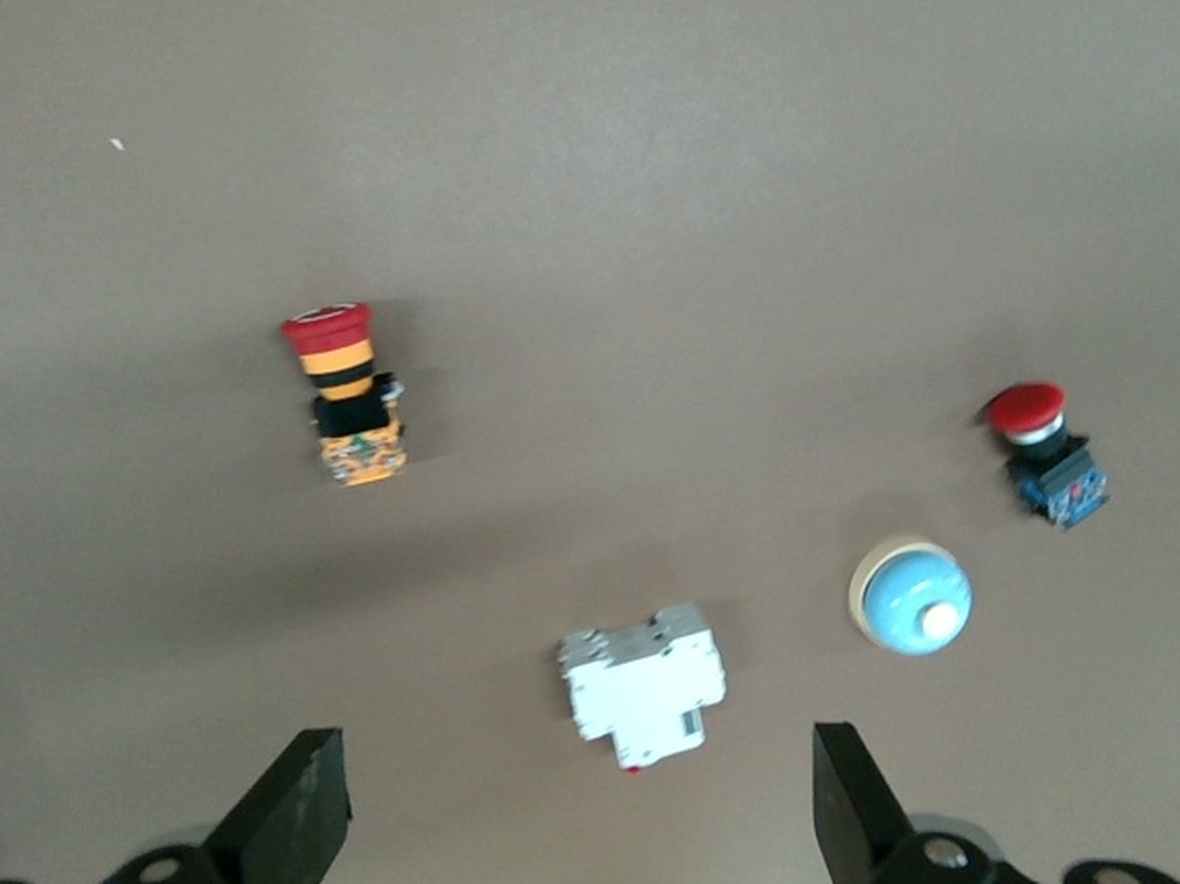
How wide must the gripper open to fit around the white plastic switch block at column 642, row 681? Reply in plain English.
3.2 inches wide.
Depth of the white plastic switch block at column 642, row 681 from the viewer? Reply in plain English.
About 16.0 inches from the camera.
